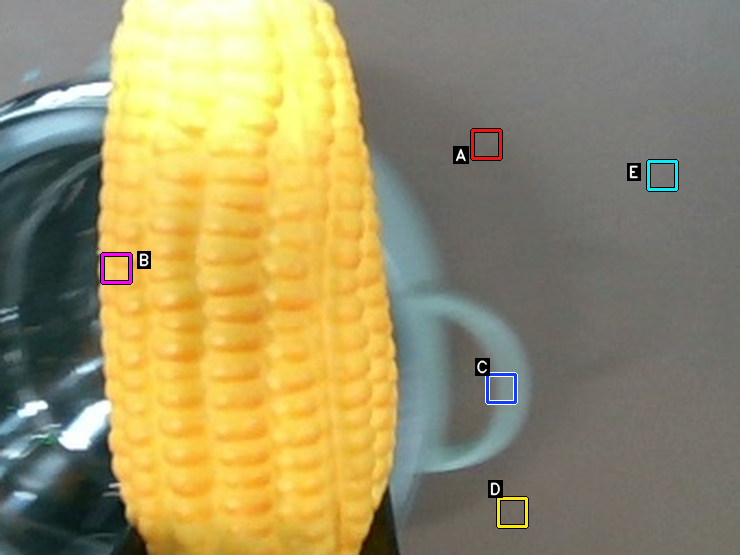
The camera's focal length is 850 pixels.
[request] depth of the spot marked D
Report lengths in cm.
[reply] 46.9 centimeters
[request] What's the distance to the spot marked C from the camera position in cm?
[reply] 33.4 centimeters
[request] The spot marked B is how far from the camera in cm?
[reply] 12.0 centimeters
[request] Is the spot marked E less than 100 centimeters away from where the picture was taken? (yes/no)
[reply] yes
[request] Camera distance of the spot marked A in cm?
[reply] 41.9 centimeters
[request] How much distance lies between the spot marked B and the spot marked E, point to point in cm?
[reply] 34.6 centimeters
